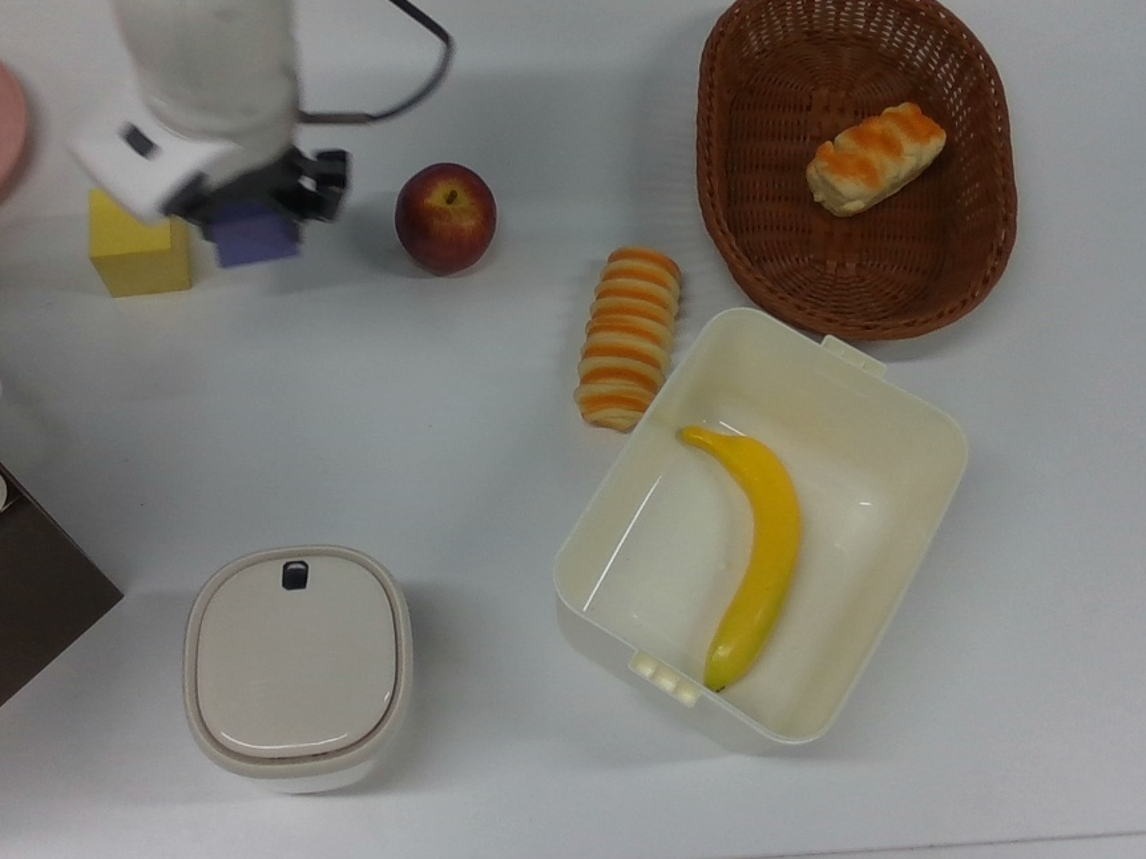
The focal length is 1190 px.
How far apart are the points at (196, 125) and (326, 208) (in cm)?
18.1
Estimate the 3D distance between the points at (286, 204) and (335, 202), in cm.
3.2
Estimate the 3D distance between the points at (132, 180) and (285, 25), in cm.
12.6
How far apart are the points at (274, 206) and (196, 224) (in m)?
0.078
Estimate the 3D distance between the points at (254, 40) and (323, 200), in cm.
22.7
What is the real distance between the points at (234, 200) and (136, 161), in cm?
9.1
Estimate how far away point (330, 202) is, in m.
0.792
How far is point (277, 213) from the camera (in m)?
0.793
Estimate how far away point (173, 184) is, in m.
0.638
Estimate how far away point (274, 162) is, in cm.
70.7
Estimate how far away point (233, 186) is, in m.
0.708
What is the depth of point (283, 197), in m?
0.795
